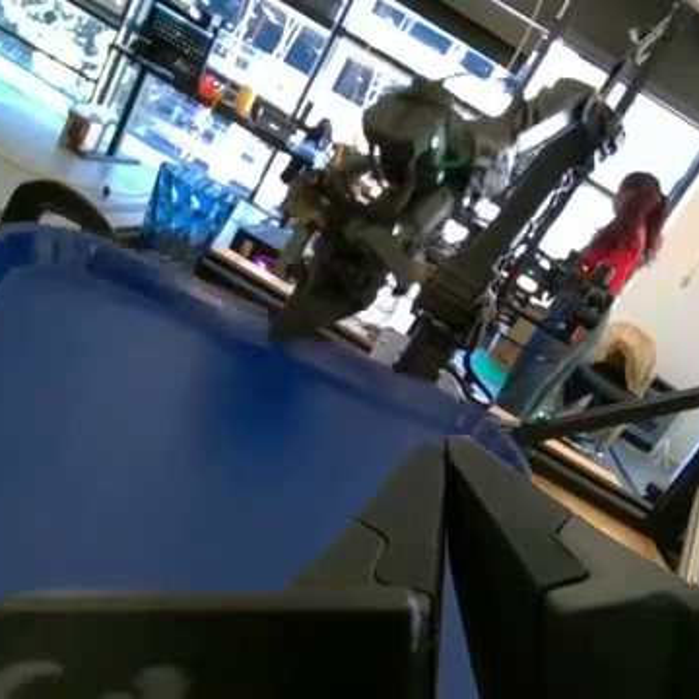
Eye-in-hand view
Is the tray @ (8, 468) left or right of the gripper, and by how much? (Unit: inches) My estimate is 8.1 in left.
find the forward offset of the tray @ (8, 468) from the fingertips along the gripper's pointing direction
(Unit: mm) Roughly 188 mm ahead of the tips.
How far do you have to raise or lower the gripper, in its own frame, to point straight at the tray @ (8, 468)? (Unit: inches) Move 4.3 in down.
